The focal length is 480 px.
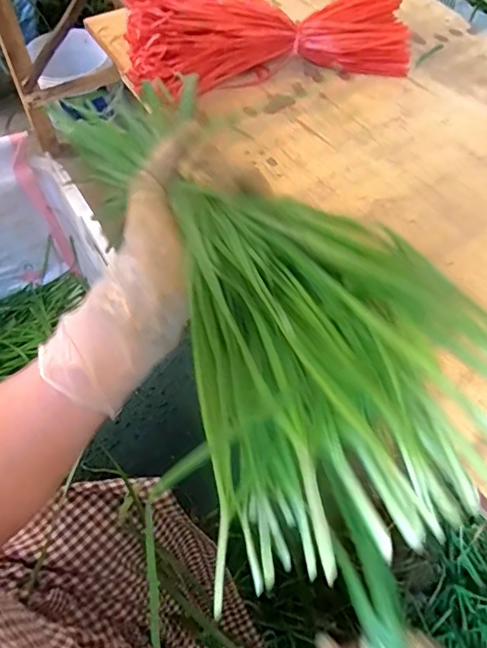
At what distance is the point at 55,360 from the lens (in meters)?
0.302

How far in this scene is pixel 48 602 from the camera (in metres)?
0.401

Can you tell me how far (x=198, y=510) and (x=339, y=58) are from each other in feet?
1.768

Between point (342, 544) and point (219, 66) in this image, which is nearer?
point (342, 544)

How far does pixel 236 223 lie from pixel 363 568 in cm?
19.6

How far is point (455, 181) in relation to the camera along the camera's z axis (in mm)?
499

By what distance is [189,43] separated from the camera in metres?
0.516

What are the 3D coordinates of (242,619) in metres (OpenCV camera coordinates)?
(-0.002, 0.344, 0.573)

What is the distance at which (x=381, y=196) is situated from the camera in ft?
1.601

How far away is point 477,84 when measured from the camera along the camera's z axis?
58.7 cm

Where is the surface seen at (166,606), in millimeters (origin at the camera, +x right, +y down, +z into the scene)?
(-77, 280, 487)

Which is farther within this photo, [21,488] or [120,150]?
[120,150]

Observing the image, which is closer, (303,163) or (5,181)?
(303,163)

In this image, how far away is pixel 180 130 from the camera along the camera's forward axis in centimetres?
31.5

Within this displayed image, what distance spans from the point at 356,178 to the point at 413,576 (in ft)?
2.299

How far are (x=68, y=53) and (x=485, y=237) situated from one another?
1.472 m

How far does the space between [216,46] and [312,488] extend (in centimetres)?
48.4

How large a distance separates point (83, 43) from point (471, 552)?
1.690 metres

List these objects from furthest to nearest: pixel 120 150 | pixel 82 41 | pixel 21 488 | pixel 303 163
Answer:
pixel 82 41
pixel 303 163
pixel 120 150
pixel 21 488

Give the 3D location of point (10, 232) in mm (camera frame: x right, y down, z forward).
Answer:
(-431, -170, 878)

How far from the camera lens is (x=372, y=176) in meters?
0.498

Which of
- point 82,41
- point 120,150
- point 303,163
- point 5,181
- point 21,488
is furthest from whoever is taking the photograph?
point 82,41

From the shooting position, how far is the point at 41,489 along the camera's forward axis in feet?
1.014
